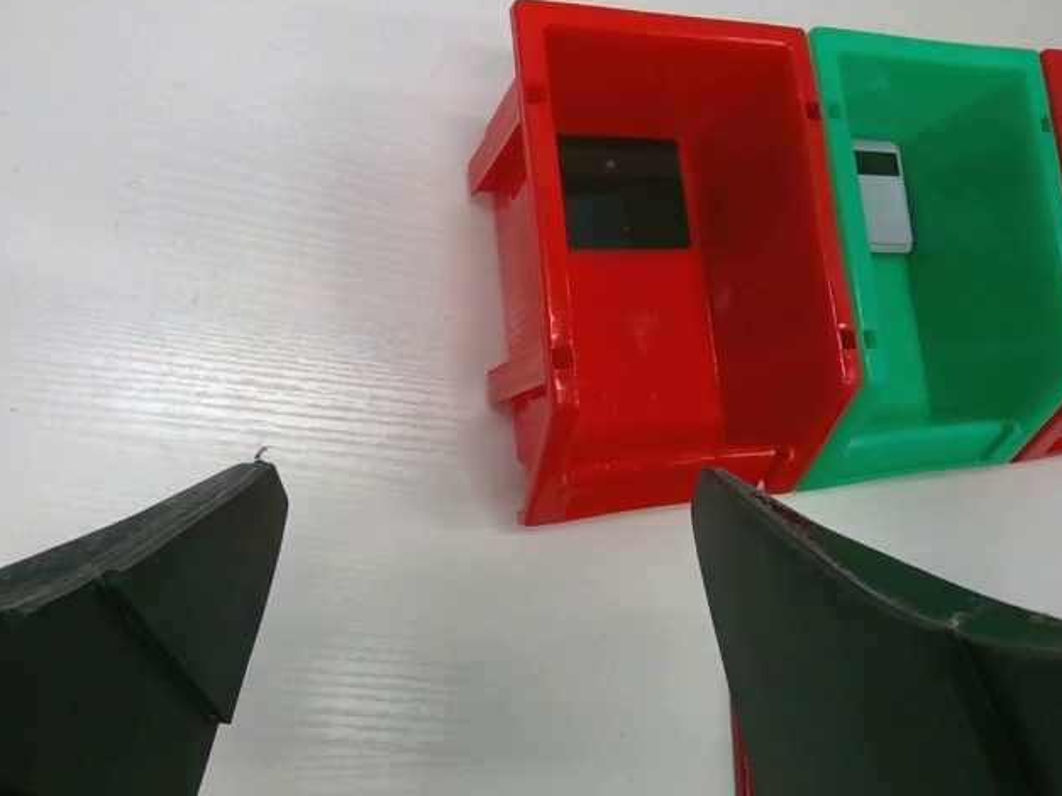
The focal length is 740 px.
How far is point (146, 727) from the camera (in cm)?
9.5
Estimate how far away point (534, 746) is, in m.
0.293
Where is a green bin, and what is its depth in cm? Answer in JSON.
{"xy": [969, 337], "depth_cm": 34.6}
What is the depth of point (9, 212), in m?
0.264
